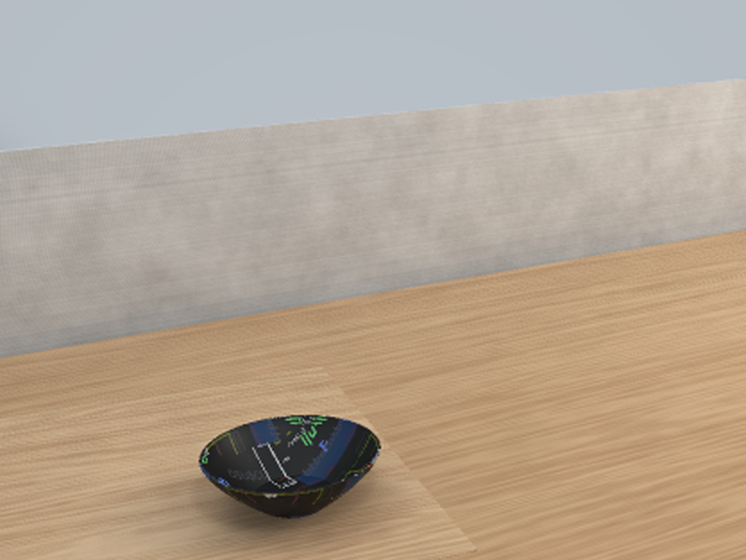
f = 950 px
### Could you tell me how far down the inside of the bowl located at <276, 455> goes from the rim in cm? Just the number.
4

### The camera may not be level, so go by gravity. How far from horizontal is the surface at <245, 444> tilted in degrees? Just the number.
49

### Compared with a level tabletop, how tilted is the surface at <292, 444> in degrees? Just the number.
45

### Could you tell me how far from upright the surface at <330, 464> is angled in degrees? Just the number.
49

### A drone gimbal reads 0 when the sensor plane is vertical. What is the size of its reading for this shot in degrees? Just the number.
15

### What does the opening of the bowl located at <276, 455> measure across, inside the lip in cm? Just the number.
13

